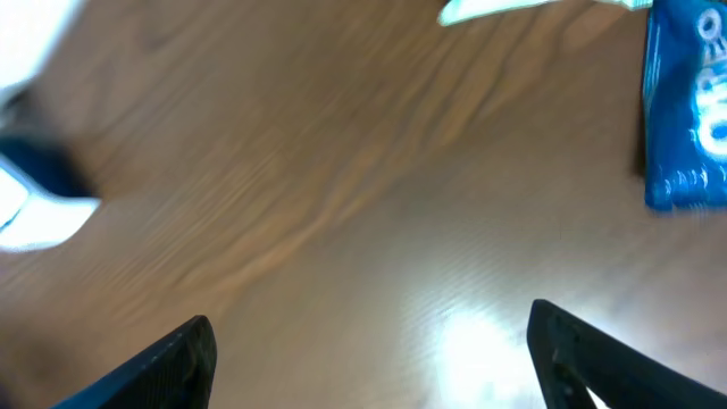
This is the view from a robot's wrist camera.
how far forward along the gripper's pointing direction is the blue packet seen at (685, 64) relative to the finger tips 165mm
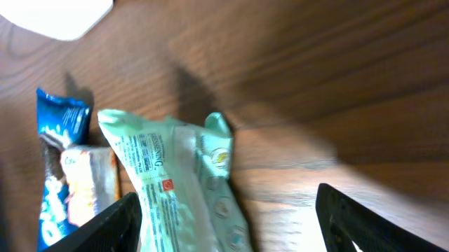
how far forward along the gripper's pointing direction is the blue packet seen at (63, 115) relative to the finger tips 127mm
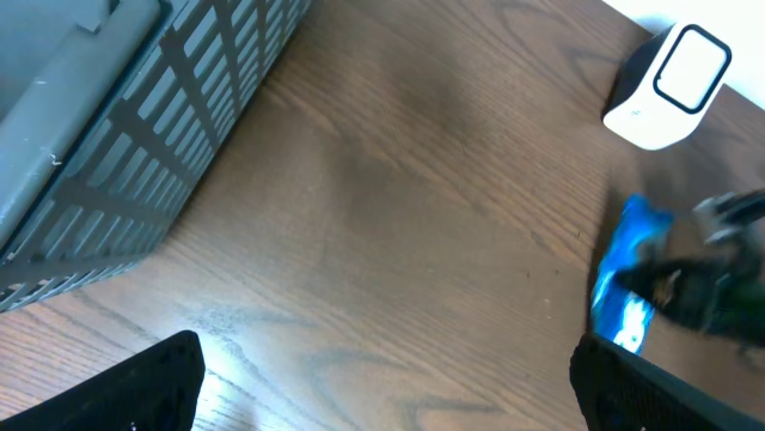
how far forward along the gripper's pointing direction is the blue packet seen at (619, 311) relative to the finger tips 266mm
